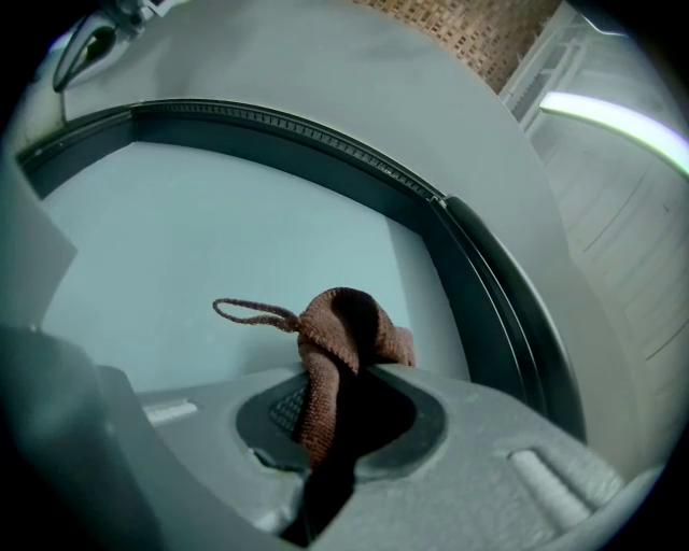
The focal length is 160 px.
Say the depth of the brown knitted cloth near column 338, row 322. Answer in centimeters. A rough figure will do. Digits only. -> 10
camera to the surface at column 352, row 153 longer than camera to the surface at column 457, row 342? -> yes
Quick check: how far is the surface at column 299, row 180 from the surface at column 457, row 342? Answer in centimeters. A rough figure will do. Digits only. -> 36
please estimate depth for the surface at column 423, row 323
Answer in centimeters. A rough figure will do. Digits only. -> 18
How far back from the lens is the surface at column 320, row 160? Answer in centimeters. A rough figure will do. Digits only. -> 25
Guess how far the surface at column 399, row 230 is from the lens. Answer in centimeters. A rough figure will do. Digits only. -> 31
